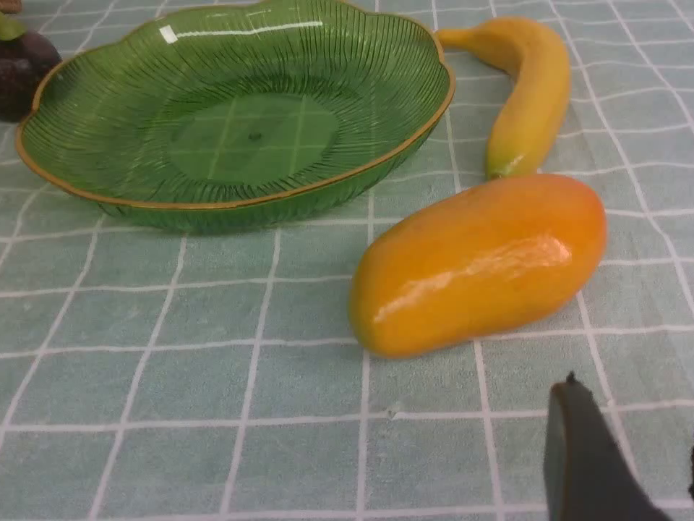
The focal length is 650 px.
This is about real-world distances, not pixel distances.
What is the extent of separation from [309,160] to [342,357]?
158mm

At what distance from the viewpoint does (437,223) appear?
261mm

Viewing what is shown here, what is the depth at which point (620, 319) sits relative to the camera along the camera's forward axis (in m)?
0.280

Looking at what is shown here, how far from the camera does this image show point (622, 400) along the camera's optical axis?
24.9cm

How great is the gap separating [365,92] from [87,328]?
0.240 m

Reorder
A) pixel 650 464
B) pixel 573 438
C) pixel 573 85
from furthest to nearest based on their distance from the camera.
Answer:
1. pixel 573 85
2. pixel 650 464
3. pixel 573 438

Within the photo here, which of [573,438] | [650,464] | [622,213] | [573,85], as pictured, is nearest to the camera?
[573,438]

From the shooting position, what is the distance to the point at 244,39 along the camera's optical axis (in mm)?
478

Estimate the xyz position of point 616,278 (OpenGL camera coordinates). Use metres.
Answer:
(0.125, -0.008, -0.298)

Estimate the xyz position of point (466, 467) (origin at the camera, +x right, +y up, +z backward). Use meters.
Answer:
(0.044, -0.075, -0.236)

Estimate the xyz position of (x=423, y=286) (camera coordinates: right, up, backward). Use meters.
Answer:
(0.029, -0.010, -0.246)

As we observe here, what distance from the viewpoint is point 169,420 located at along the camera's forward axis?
267 mm

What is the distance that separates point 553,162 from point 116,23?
1.362 ft

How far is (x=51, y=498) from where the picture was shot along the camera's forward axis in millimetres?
247

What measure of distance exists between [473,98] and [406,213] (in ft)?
0.436

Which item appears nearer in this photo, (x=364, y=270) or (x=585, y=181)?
(x=364, y=270)

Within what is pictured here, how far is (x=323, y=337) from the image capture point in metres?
0.290

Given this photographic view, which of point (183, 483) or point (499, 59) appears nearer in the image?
point (183, 483)

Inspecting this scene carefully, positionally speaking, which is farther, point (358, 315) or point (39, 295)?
point (39, 295)

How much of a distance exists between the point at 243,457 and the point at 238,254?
0.391 ft

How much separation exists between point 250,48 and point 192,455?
319 millimetres

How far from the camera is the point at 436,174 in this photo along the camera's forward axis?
1.226 ft

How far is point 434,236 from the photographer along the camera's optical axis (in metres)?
0.255
